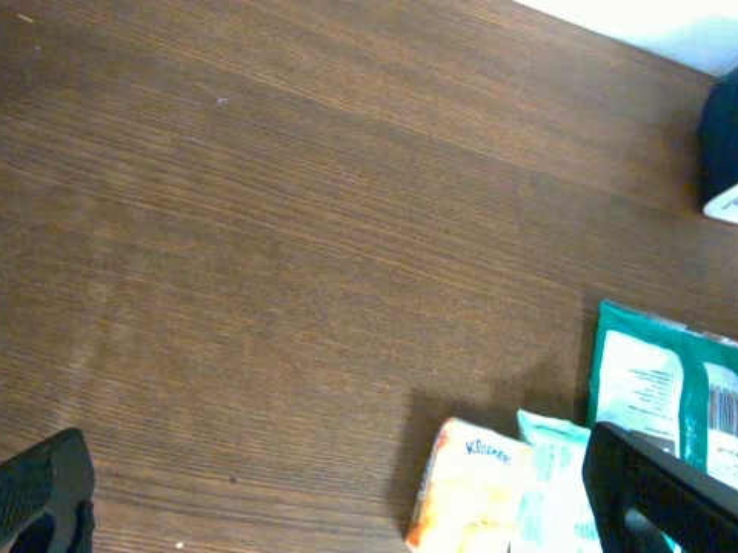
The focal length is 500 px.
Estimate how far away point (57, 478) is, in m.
0.084
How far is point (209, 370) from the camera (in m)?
0.287
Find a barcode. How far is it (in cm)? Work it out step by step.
Pixel: (728, 412)
Edge pixels: (725, 432), (728, 391)
Apparent span = √((728 - 725)² + (432 - 391)²) = 41 px
Actual span ≈ 2.9 cm
Depth = focal length · actual span / apparent span = 500 · 2.9 / 41 = 35.4 cm
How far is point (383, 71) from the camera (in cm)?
36.2
